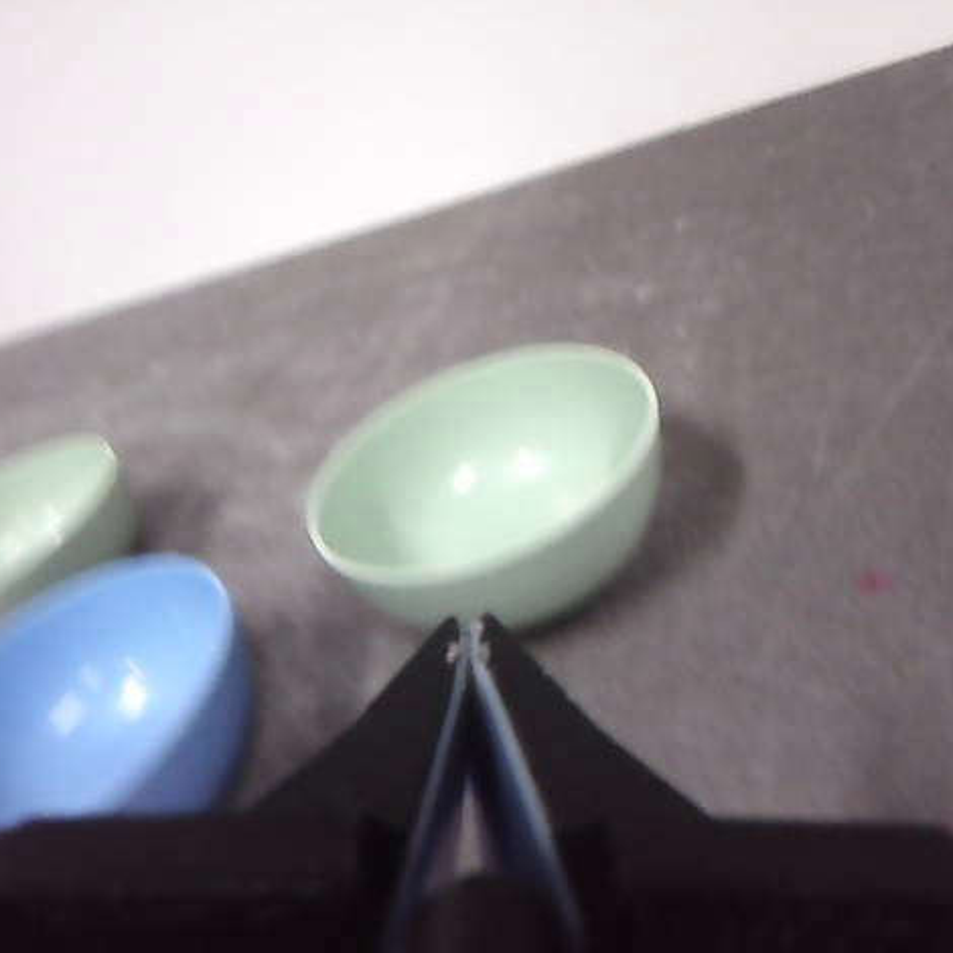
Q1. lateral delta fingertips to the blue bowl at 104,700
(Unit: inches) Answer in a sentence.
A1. Compared with the fingertips, the blue bowl at 104,700 sits off to the side by 6.0 in to the left.

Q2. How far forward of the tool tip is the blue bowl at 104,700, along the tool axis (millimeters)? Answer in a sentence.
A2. The approach depth from the fingertips to the blue bowl at 104,700 is about 205 mm.

